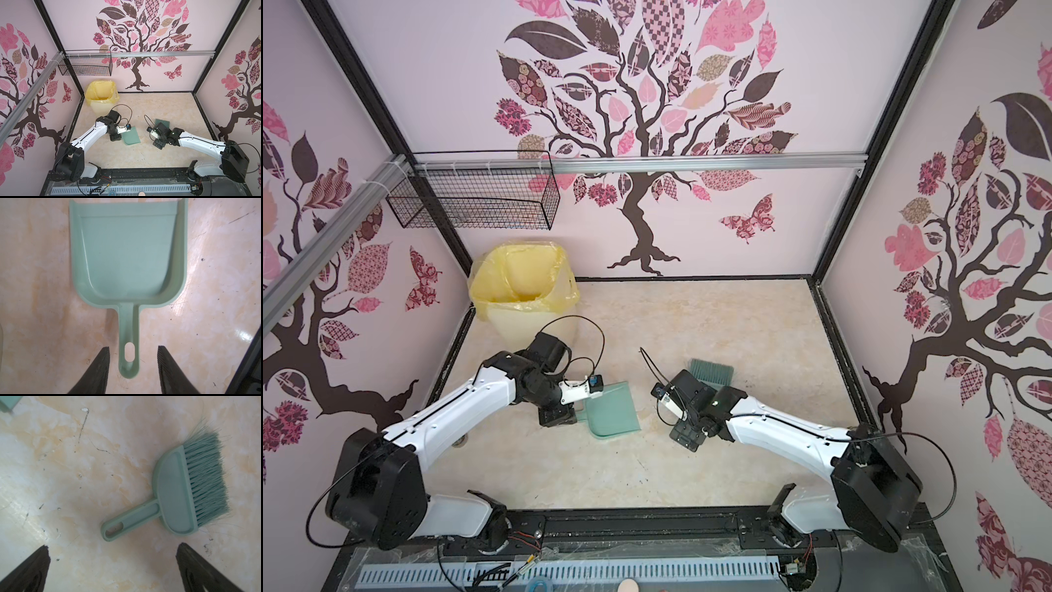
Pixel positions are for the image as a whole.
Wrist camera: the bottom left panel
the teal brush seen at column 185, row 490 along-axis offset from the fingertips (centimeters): 9.7
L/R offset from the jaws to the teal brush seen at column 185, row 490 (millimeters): 105 right
